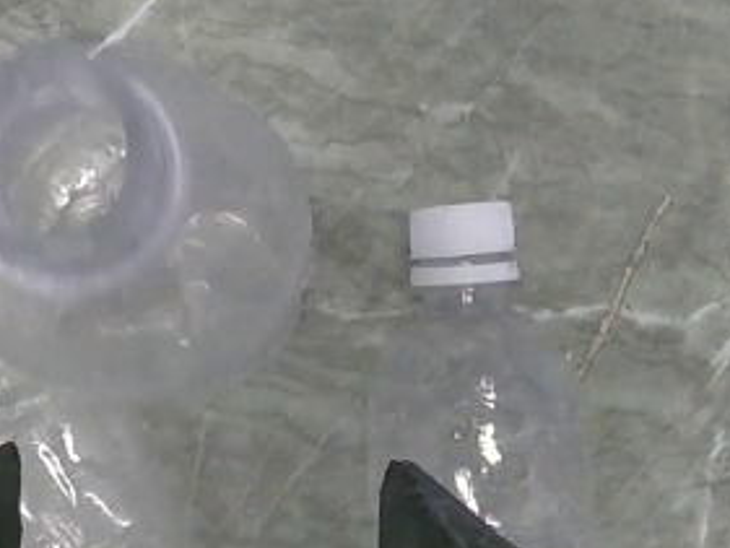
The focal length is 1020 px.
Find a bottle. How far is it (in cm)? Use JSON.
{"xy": [468, 396], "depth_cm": 30.1}
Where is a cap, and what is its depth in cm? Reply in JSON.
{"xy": [463, 245], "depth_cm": 28.6}
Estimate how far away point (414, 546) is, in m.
0.12
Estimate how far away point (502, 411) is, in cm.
29.6
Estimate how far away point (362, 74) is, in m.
0.33
